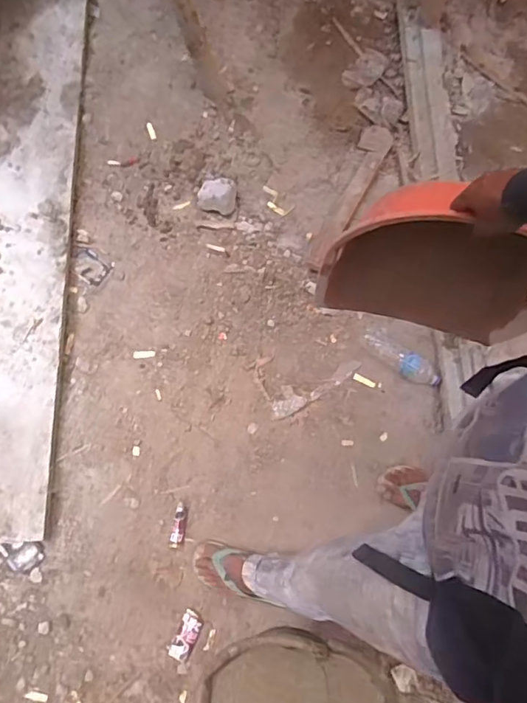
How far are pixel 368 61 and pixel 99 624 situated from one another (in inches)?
71.65

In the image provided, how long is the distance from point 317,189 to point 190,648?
4.270 feet

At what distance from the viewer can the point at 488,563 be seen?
398mm

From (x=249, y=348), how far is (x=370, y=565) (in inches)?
35.01

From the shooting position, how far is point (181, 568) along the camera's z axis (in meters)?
1.319

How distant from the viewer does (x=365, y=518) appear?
1386mm

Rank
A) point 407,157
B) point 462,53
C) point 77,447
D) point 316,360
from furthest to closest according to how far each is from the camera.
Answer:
point 462,53 > point 407,157 > point 316,360 > point 77,447

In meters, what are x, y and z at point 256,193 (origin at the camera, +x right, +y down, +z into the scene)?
(-0.024, -0.475, 1.650)

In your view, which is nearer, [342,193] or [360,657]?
[360,657]

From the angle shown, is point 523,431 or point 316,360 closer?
point 523,431

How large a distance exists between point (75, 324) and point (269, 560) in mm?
808

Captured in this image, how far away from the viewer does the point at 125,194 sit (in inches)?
63.89

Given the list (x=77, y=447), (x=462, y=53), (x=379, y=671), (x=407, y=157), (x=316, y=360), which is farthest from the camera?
(x=462, y=53)

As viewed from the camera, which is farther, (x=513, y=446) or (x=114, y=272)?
(x=114, y=272)

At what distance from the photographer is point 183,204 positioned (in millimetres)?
1612

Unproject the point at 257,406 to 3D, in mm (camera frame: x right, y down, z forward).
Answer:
(-17, 147, 1464)

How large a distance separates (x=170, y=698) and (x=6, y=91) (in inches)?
68.37

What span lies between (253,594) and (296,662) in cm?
36.6

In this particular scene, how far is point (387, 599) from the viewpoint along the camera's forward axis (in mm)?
634

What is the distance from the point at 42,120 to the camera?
1614 mm

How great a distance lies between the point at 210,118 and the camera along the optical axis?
1688mm

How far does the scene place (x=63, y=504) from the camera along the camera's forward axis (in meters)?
1.324

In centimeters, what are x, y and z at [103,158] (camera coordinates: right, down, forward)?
(-48.7, -58.6, 164.2)
